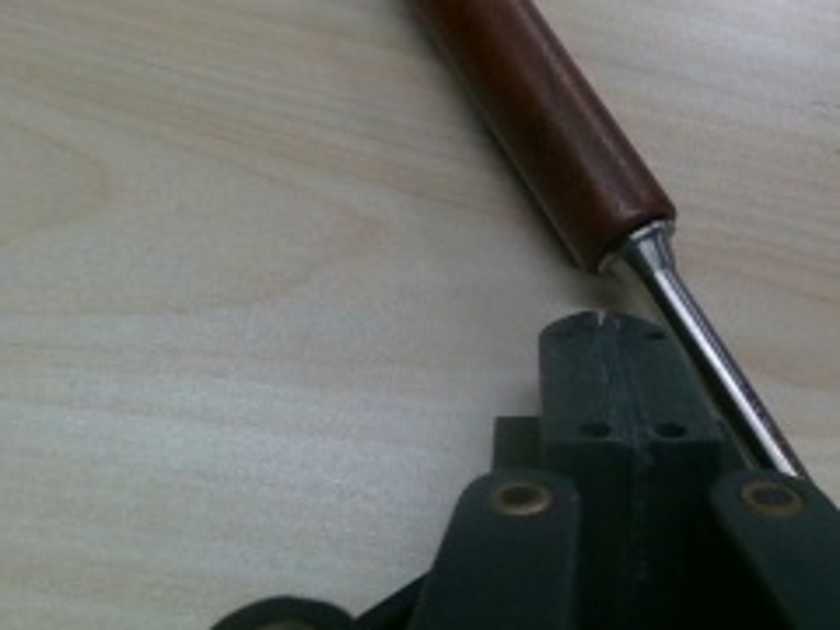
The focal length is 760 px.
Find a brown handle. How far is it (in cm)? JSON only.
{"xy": [593, 183], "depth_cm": 11.5}
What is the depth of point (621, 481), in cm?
7.4
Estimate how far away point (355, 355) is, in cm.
12.1
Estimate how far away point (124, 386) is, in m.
0.113
